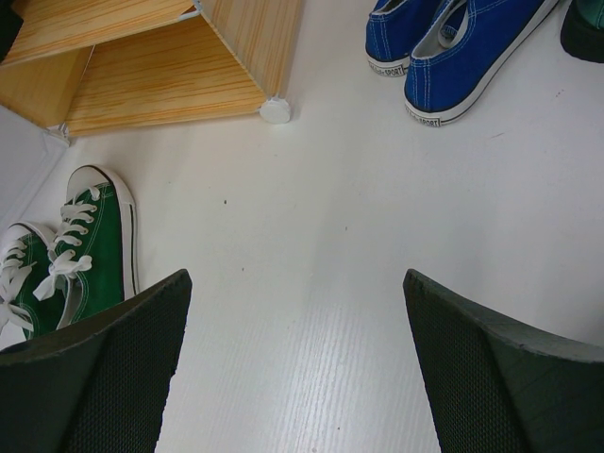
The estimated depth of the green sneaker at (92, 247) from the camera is forty-three centimetres.
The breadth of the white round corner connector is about four centimetres.
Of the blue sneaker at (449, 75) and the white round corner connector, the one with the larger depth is the white round corner connector.
